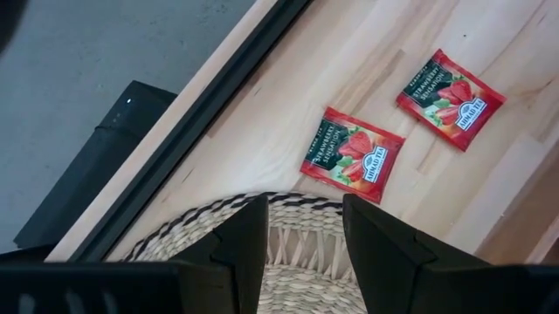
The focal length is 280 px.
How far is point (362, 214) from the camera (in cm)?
8.7
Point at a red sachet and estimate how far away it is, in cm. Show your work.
Location: (447, 98)
Opposite edges: (415, 75), (483, 124)
Size in pixels = sqrt((483 - 415)^2 + (124 - 75)^2) = 84 px
True size ≈ 7.3 cm
Depth = focal length * true size / size in pixels = 280 * 7.3 / 84 = 24.3 cm
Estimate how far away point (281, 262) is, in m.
0.243
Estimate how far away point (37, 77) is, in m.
1.231
